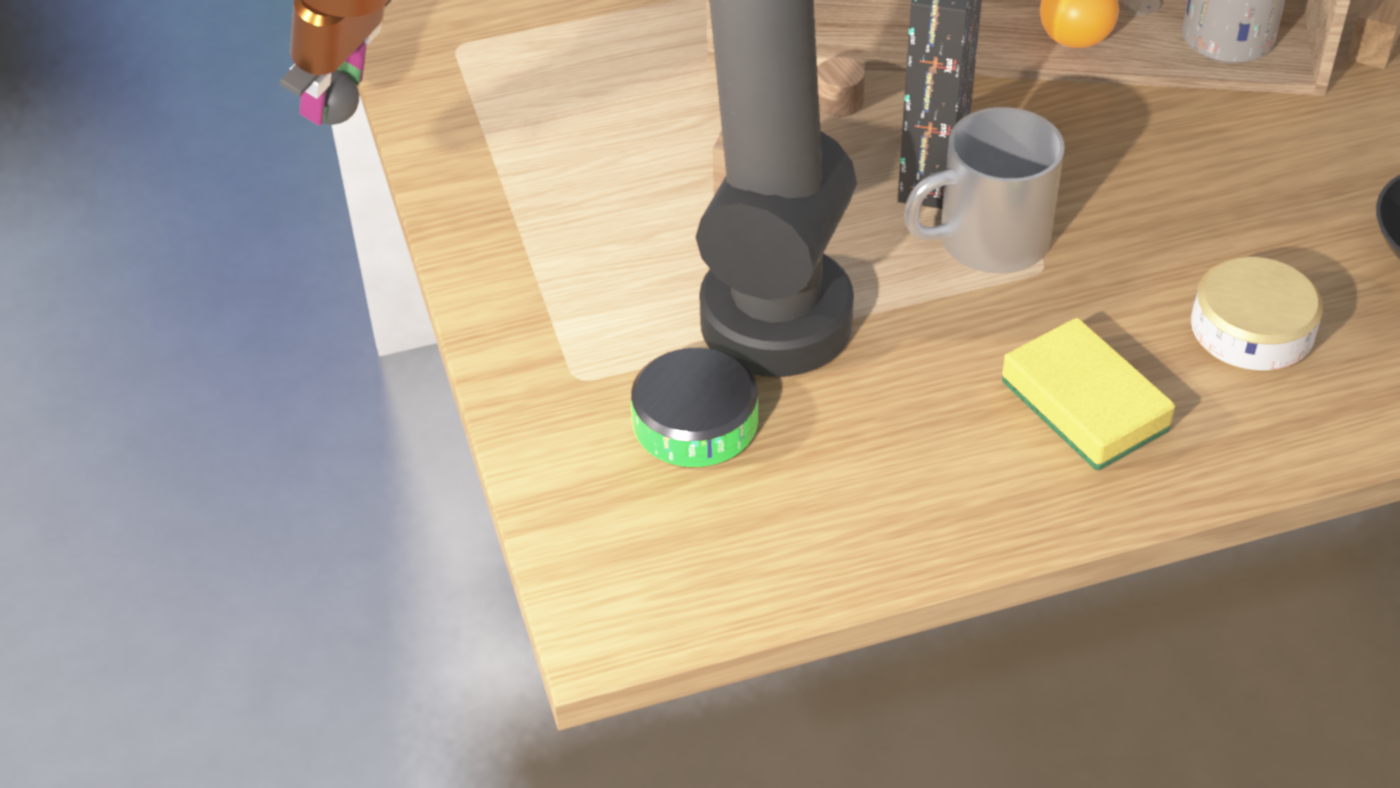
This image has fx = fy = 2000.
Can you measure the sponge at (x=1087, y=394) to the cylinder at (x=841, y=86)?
That's roughly 0.36 m.
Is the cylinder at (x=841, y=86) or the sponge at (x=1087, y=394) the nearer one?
I'd say the sponge.
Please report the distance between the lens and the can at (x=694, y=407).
About 1.32 m.
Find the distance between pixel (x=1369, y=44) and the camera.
Looks like 1.59 m.
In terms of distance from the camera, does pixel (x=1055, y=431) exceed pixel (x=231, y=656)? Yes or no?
No
